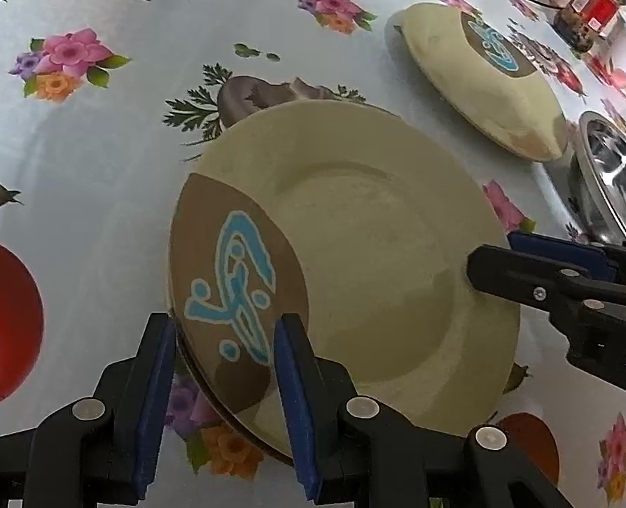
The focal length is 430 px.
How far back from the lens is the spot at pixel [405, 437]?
0.074 metres

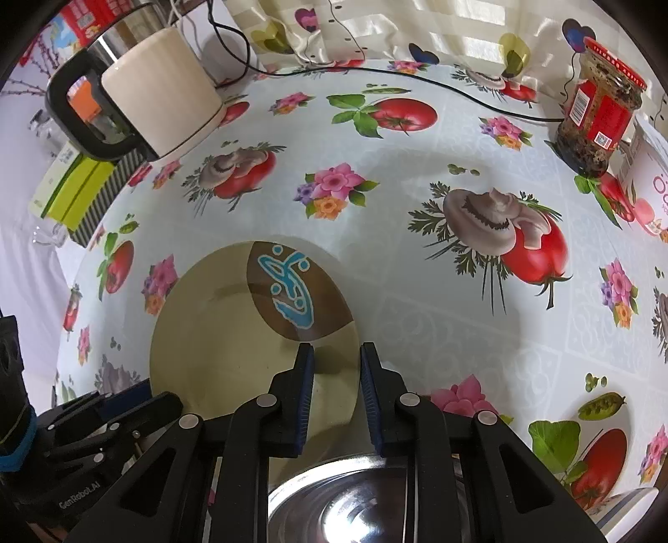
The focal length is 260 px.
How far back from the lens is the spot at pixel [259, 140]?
0.233 metres

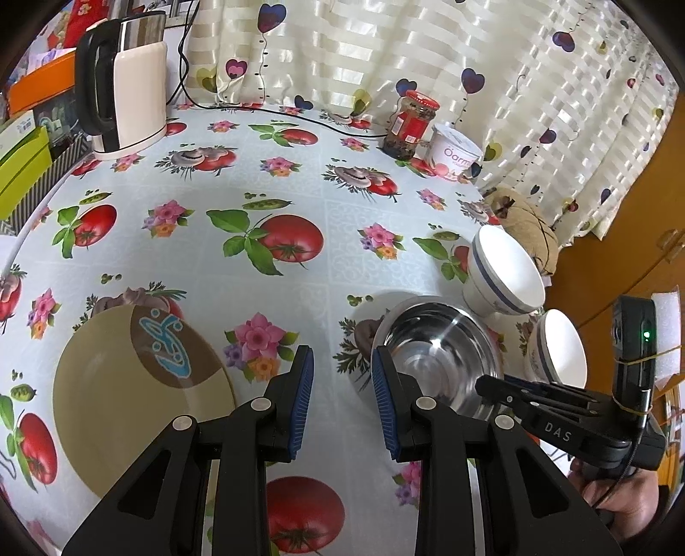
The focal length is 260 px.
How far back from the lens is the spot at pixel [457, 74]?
0.405 metres

